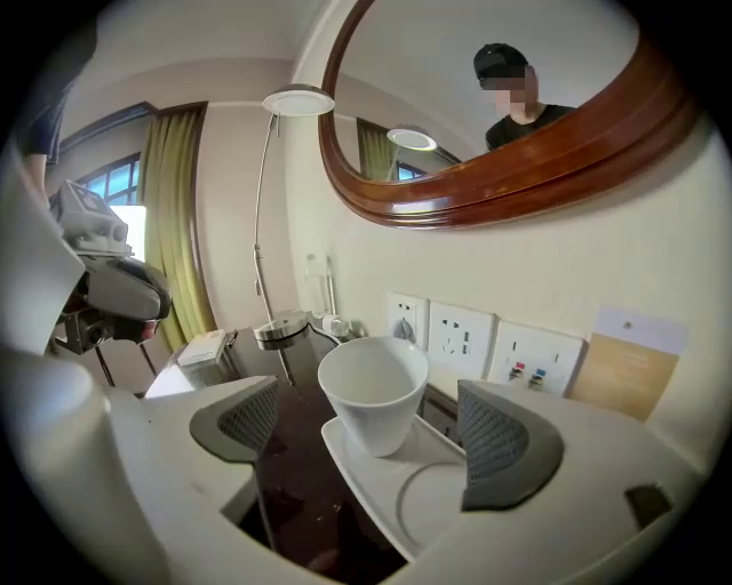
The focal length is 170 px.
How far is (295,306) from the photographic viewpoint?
3.818ft

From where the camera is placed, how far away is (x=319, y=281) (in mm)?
568

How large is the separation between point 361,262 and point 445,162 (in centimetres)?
25.8

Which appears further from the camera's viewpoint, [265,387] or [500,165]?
[500,165]

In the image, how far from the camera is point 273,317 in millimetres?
540

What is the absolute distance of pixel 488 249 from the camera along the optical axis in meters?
0.160

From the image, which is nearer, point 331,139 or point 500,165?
point 500,165

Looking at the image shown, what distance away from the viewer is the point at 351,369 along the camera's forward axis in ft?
0.486

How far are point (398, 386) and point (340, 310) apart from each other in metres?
0.418

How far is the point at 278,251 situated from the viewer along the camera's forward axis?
3.423 feet

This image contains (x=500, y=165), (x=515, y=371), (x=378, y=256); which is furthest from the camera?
(x=378, y=256)

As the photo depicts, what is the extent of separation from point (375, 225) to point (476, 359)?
27.8 centimetres

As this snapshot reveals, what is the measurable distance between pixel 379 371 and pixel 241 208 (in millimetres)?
1243

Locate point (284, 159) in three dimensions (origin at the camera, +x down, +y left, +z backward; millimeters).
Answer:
(-944, 585, -924)

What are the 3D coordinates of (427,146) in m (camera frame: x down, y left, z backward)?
(-0.200, -0.077, -0.180)

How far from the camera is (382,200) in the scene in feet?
0.811

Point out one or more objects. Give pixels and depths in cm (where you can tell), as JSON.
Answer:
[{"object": "wall sockets", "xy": [458, 336], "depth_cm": 20.6}, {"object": "mirror", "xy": [491, 173]}, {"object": "cup", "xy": [372, 393]}]

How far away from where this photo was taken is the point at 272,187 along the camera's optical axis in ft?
3.064
